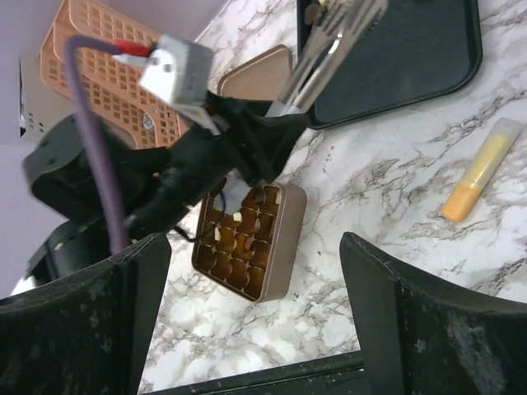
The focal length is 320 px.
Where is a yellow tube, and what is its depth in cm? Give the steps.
Position in the image: (491, 154)
Opposite edges: (450, 219), (512, 120)
Apparent size = √((512 − 450)² + (219 − 120)²) = 117 px
Real size ≈ 11.7 cm
Distance = focal length × real size ÷ apparent size = 320 × 11.7 ÷ 117 = 32.0 cm
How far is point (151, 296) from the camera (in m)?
0.12
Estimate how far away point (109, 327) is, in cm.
9.3
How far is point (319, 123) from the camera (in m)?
0.49
